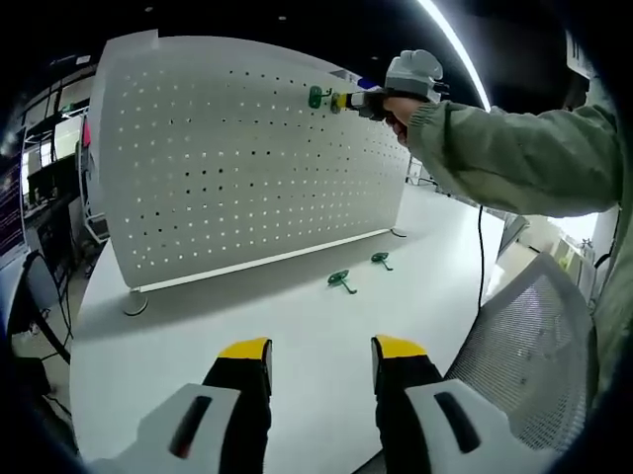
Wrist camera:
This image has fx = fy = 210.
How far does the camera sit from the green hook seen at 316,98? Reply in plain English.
The green hook seen at 316,98 sits about 30.7 centimeters away.
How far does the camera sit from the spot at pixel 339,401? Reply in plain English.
The spot at pixel 339,401 sits about 17.1 centimeters away.
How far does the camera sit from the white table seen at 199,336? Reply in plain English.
The white table seen at 199,336 sits about 21.7 centimeters away.
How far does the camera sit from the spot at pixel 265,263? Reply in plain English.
The spot at pixel 265,263 sits about 39.5 centimeters away.
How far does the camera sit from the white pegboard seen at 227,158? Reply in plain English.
The white pegboard seen at 227,158 sits about 27.0 centimeters away.
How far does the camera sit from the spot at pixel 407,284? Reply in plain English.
The spot at pixel 407,284 sits about 38.1 centimeters away.
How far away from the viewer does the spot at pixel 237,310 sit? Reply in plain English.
27.4 centimeters from the camera.
